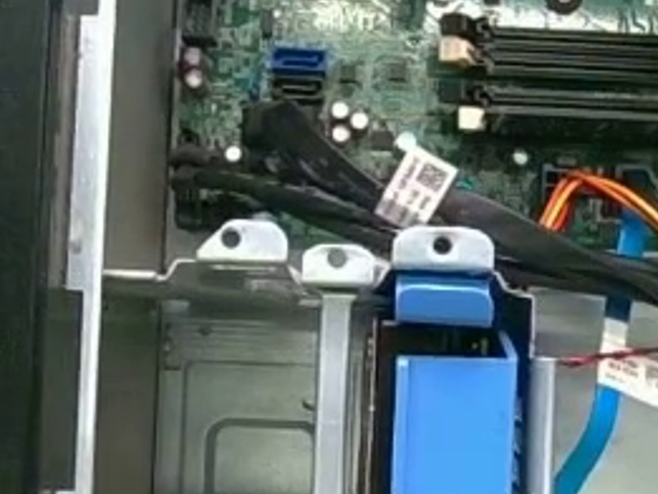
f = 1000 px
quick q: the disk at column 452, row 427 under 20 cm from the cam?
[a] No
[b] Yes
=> [b]
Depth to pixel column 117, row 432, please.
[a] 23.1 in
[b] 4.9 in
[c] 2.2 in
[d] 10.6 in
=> [d]
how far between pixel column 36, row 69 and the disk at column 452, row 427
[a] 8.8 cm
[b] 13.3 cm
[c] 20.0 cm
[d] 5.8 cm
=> [a]
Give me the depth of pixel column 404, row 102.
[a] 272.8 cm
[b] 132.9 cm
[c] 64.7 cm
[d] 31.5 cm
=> [d]
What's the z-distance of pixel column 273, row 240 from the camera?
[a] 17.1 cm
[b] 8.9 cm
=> [a]
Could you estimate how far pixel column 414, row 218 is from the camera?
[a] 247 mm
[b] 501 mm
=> [a]
